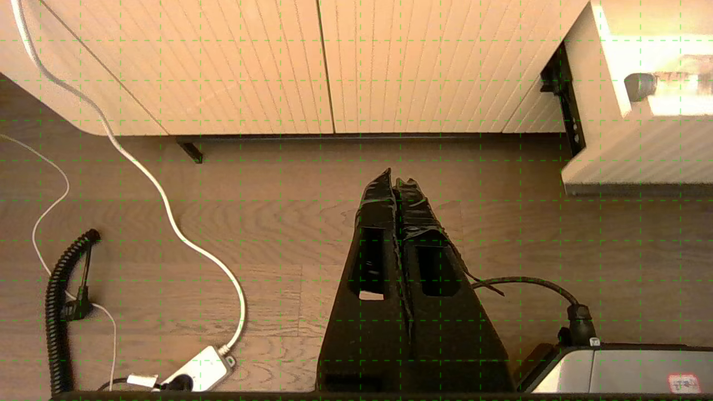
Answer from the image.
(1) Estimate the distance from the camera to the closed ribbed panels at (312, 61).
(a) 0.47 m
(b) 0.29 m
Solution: (a) 0.47 m
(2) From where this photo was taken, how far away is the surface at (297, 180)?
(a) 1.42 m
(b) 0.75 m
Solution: (b) 0.75 m
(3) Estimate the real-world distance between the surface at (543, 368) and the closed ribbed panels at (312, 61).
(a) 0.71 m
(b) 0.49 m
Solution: (b) 0.49 m
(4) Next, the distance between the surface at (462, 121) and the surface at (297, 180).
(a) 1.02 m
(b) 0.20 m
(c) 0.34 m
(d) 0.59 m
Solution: (c) 0.34 m
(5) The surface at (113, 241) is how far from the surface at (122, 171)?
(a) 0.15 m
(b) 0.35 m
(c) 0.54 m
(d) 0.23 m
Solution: (a) 0.15 m
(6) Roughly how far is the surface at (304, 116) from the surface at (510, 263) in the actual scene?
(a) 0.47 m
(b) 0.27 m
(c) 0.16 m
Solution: (a) 0.47 m
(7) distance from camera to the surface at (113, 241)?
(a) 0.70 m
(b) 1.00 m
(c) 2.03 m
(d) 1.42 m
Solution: (a) 0.70 m
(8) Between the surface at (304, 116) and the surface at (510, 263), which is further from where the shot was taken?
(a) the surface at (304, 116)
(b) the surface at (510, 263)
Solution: (b) the surface at (510, 263)
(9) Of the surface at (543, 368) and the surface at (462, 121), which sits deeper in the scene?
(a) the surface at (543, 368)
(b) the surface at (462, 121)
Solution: (b) the surface at (462, 121)
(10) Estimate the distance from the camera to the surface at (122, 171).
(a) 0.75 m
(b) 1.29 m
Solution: (a) 0.75 m
